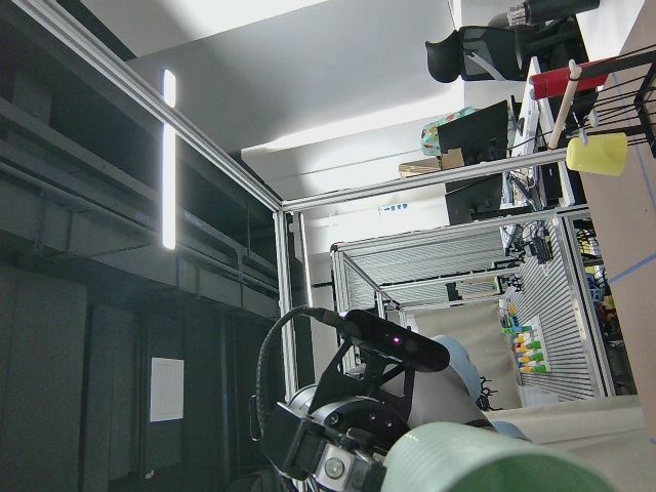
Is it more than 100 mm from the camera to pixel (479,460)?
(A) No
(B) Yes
B
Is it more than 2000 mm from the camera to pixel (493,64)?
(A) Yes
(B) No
A
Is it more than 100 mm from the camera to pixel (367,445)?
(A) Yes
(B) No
A
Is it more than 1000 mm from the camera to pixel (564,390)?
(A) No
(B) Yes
B
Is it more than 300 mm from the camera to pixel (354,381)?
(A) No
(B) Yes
B
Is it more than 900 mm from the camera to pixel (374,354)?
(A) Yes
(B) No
B
